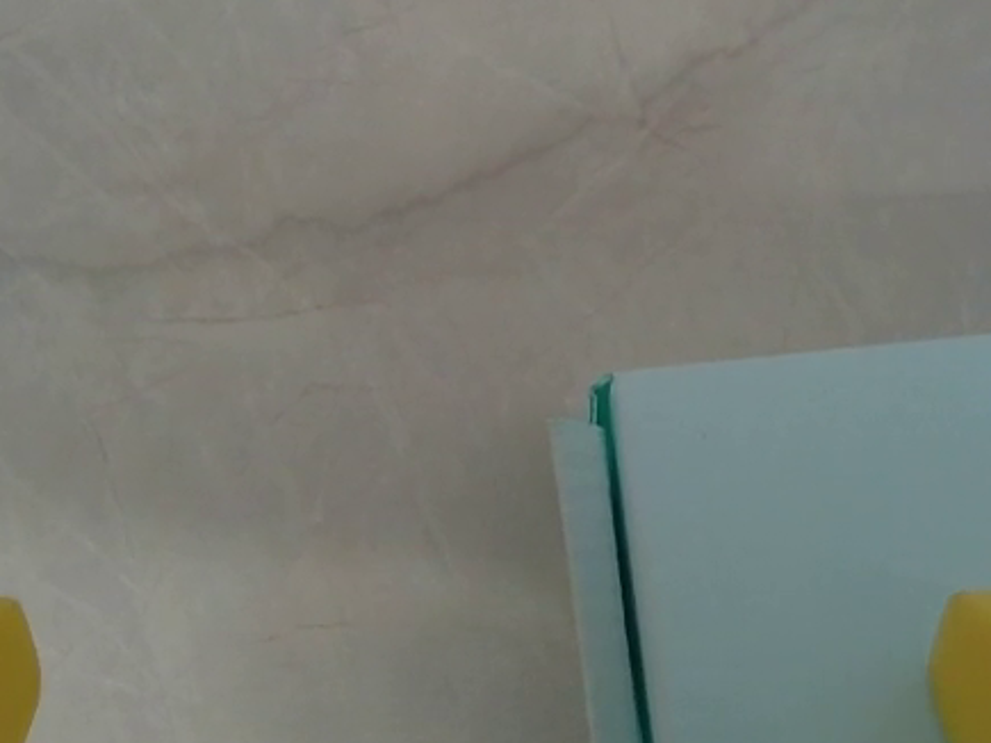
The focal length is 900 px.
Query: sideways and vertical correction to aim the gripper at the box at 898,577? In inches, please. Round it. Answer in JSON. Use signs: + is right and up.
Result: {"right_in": 2, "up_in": 0}
